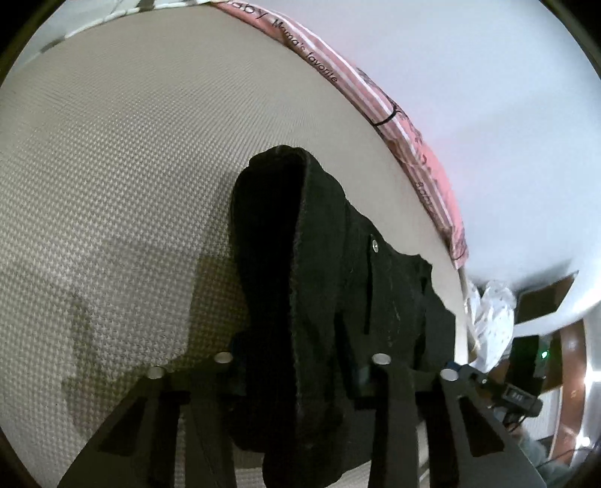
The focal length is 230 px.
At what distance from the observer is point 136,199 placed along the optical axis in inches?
3.67

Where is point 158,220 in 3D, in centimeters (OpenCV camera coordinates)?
(-7.3, -1.8, 10.1)

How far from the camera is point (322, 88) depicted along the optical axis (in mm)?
292

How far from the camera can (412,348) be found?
8.64 inches

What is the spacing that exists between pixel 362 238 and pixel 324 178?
68 mm

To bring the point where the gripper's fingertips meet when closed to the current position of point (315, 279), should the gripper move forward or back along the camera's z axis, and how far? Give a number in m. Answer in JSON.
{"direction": "back", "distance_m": 0.041}

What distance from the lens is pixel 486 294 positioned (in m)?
1.07

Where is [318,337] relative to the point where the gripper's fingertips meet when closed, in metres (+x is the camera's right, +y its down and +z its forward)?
(0.007, -0.003, -0.045)

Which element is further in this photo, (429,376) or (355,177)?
(355,177)

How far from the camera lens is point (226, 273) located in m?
0.12

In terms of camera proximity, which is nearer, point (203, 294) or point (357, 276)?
point (203, 294)

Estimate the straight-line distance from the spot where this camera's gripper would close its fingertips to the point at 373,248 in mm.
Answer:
78

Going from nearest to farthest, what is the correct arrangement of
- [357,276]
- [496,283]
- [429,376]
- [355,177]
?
[429,376] < [357,276] < [355,177] < [496,283]

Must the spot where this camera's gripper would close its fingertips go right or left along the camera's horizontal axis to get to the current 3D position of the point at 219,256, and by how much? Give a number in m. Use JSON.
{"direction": "left", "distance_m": 0.045}

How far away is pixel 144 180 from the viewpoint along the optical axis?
0.10 metres

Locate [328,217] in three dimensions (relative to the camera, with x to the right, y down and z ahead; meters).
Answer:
(0.012, -0.017, 0.102)

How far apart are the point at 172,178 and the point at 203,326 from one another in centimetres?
8.2

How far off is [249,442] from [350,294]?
10.2cm

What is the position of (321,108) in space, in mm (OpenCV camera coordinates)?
(27, -198, 267)

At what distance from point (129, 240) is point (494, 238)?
4.048 ft

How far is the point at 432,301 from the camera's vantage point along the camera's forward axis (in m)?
0.31

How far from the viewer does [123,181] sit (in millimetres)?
89

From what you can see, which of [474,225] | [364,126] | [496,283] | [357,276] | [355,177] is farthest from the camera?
[496,283]

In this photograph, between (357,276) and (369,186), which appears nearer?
(357,276)

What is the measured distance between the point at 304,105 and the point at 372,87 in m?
0.20

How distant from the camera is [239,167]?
0.486 ft

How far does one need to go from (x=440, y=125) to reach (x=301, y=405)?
0.72m
